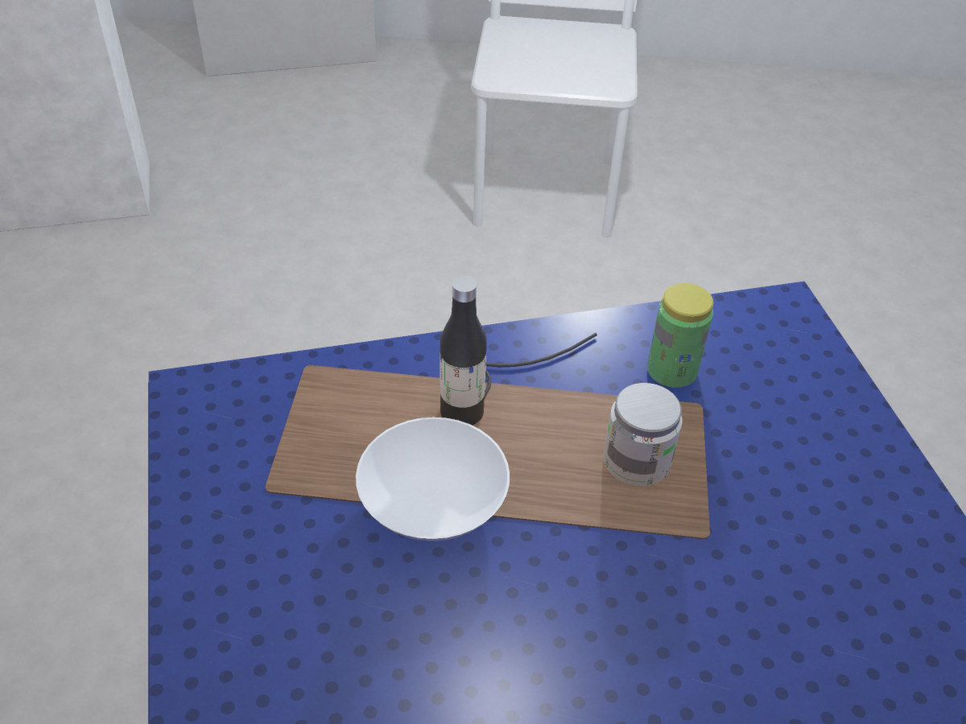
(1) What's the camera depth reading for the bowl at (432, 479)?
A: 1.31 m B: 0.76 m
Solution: A
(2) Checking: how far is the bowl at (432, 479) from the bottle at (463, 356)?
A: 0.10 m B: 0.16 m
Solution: B
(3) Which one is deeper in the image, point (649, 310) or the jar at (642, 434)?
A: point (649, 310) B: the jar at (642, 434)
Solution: A
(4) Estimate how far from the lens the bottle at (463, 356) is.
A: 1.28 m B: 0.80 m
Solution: A
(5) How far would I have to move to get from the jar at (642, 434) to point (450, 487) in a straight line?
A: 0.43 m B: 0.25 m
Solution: B
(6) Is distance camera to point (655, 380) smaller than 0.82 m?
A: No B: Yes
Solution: A
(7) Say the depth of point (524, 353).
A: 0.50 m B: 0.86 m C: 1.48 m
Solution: C
